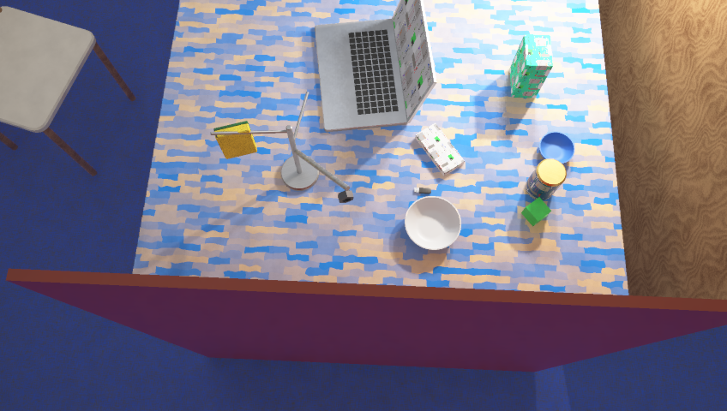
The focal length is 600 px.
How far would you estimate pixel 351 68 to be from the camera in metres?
1.675

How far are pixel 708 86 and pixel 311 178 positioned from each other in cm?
96.7

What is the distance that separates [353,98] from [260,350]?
34.82 inches

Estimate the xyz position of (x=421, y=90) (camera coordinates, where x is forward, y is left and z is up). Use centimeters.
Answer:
(151.2, -14.6, 29.1)

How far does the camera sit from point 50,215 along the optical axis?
8.194 feet

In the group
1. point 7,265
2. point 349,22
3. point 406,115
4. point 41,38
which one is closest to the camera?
point 406,115

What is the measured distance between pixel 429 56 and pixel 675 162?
26.68 inches

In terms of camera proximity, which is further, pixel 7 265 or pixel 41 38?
pixel 7 265

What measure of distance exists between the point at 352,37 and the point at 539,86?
53.8cm

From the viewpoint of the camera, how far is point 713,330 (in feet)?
7.725

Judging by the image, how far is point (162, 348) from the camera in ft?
7.613

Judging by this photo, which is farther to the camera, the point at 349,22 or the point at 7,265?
the point at 7,265

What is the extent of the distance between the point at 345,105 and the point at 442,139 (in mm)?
281

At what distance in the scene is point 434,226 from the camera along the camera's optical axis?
5.027 ft

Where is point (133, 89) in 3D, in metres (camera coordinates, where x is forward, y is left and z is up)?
(2.696, 1.035, 0.522)

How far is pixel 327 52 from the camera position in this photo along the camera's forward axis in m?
1.692

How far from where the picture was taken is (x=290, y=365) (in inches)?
90.67

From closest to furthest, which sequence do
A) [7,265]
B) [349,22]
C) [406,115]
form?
1. [406,115]
2. [349,22]
3. [7,265]

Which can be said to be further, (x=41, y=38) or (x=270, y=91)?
(x=41, y=38)

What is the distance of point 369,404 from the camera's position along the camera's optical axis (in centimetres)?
225.7

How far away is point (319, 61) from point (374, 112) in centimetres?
22.3

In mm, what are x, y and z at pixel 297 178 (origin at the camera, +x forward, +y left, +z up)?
(1563, 171, 70)

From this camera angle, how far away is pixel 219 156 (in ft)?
5.243
